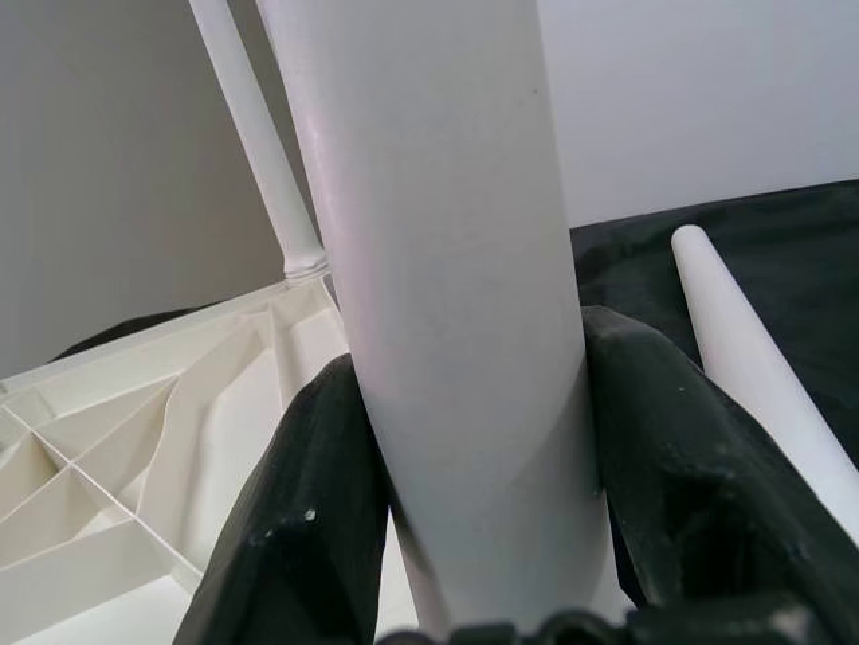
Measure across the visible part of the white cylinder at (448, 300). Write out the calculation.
True size ~ 3.2 cm
Endpoints: (346, 327), (572, 268)
Size in the image = sqrt((572 - 346)**2 + (327 - 268)**2) = 234 px
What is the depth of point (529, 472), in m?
0.07
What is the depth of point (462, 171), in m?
0.07
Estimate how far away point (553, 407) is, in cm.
7.4
